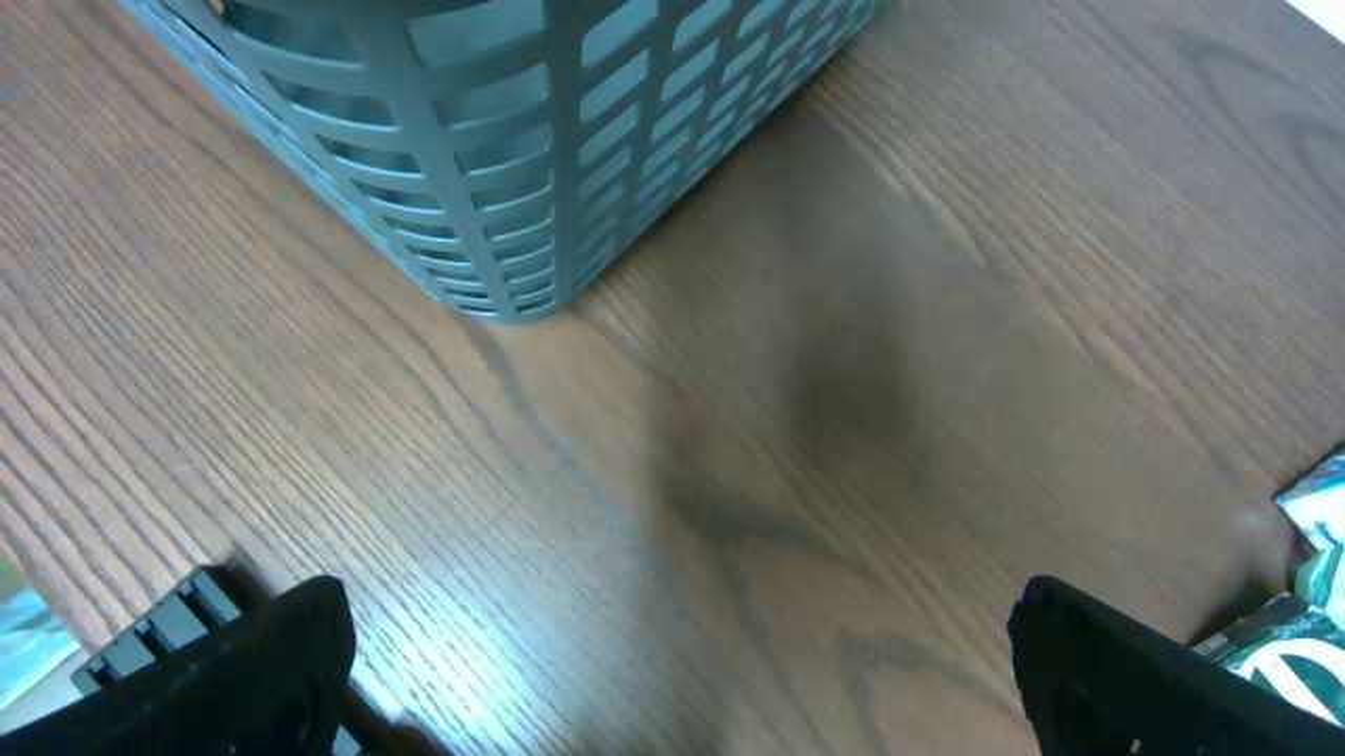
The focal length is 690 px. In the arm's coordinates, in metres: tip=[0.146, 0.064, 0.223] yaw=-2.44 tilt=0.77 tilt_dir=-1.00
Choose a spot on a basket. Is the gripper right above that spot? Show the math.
Basket: pixel (497, 127)
Going straight down, the gripper lands at: (607, 601)
Error right in the picture ≈ -0.037 m
Error up in the picture ≈ 0.106 m
Picture right, in the arm's axes = (cos(yaw), sin(yaw)) = (cos(-2.44), sin(-2.44)) = (-0.764, -0.645)
Picture up, in the arm's axes = (-sin(yaw), cos(yaw)) = (0.645, -0.764)
Move = error right * picture right + error up * picture up = -0.037 * (-0.764, -0.645) + 0.106 * (0.645, -0.764) = (0.097, -0.057) m
New position = tip + move = (0.146, 0.064) + (0.097, -0.057) = (0.243, 0.007) m
Length of the move = sqrt(0.097^2 + (-0.057)^2) = 0.113 m
Lined up (within 0.02 m)? 0.113 >= 0.02, so no
